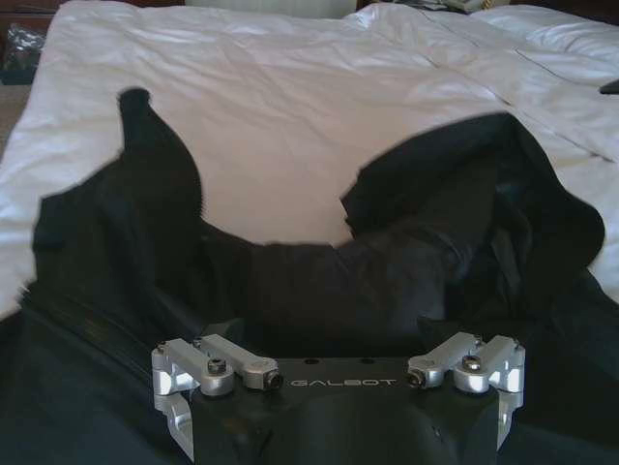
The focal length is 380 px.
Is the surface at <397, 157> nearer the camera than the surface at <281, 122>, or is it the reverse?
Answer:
The surface at <397, 157> is nearer the lens.
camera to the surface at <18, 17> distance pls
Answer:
I'd estimate 231.5 cm.
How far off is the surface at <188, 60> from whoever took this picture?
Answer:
Approximately 95.7 cm.
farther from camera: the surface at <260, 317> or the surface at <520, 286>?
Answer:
Probably the surface at <520, 286>.
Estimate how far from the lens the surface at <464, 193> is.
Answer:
The camera is 39.7 cm from the surface at <464, 193>.
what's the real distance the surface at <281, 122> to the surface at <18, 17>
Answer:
Approximately 261.3 cm.
